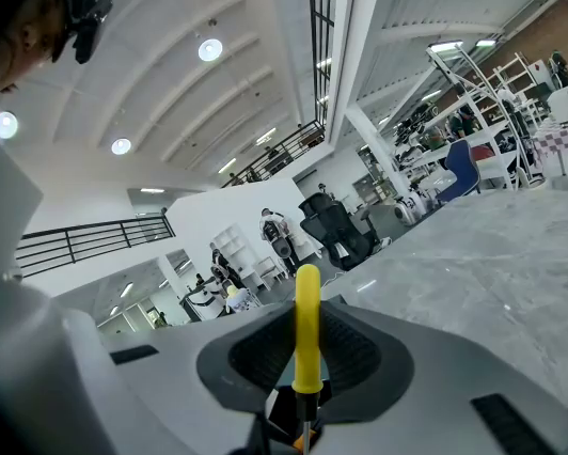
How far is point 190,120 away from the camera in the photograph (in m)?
4.91

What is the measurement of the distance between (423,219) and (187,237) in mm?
5739

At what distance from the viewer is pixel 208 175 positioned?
8.24m

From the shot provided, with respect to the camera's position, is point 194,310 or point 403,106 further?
point 194,310

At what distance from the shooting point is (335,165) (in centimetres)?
559.0

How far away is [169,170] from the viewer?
604.2 cm

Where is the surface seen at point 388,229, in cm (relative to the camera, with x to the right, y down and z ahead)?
(193.7, 3.7, 263.7)

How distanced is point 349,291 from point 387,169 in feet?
10.37

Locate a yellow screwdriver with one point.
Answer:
(308, 316)

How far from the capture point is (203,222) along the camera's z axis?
176.22 inches

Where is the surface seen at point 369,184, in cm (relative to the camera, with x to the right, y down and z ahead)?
(320.7, -164.3, 541.1)

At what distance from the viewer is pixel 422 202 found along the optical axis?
1.88m

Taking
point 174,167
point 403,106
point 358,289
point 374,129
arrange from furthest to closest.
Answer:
1. point 174,167
2. point 374,129
3. point 403,106
4. point 358,289

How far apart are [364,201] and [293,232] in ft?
10.72

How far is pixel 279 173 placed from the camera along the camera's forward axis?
541.2cm

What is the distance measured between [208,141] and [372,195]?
23.451 ft

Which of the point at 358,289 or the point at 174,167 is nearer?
the point at 358,289

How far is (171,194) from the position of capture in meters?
7.02
